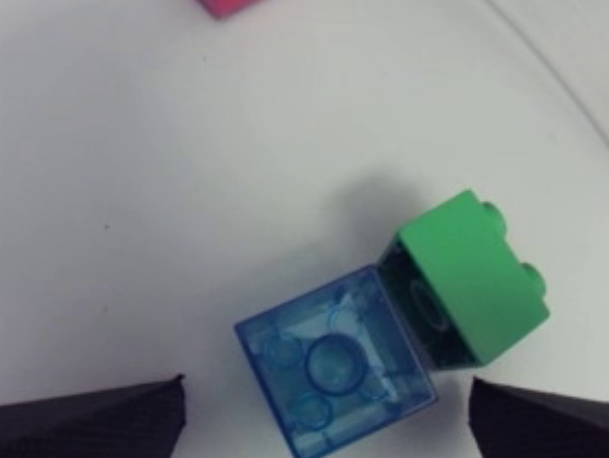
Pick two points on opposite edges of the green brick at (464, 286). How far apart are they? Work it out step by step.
Physical size ~ 3.1 cm
Opposite edges: (420, 217), (504, 348)
Size in pixels = sqrt((504 - 420)**2 + (348 - 217)**2) = 156 px
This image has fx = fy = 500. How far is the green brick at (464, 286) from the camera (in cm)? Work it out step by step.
Depth = focal length * physical size / size in pixels = 500 * 3.1 / 156 = 9.9 cm
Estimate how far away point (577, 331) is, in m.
0.127
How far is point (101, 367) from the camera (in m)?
0.115
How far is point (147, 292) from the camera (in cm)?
12.0
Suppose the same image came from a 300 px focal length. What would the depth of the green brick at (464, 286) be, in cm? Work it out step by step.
Depth = focal length * physical size / size in pixels = 300 * 3.1 / 156 = 6.0 cm
